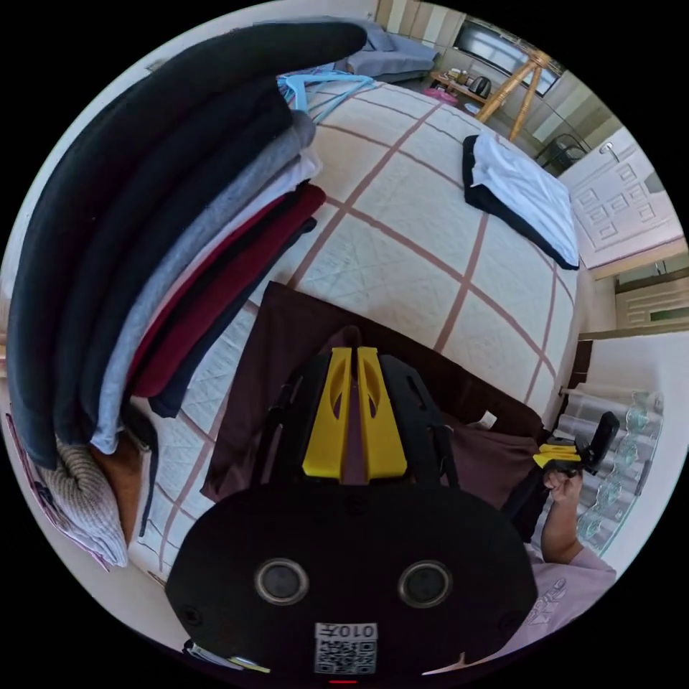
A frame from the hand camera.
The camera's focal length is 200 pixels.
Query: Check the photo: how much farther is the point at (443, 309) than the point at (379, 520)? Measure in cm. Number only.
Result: 19.2
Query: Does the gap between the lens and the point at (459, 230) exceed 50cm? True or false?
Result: False.
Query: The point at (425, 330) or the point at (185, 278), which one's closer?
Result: point at (185, 278)
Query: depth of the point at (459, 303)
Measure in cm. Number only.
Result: 23.6
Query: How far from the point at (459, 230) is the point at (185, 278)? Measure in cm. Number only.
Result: 33.8
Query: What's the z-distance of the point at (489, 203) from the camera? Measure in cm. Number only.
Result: 22.5
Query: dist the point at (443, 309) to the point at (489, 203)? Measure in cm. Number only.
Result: 22.3
